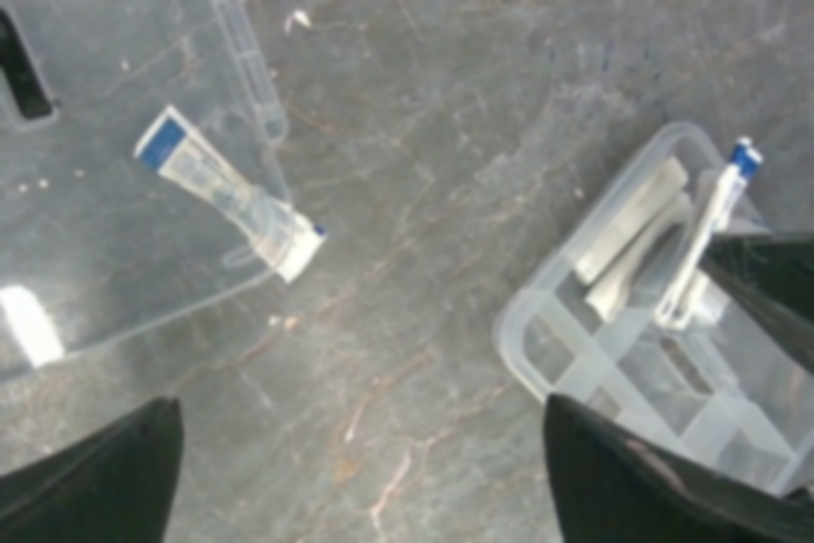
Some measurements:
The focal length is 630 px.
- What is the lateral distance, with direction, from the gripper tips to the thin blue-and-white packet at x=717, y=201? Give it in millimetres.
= 159 to the right
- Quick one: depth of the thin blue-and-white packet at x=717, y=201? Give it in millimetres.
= 278
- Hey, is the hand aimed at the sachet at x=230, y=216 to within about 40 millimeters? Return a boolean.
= False
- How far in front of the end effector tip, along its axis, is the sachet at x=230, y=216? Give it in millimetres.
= 121
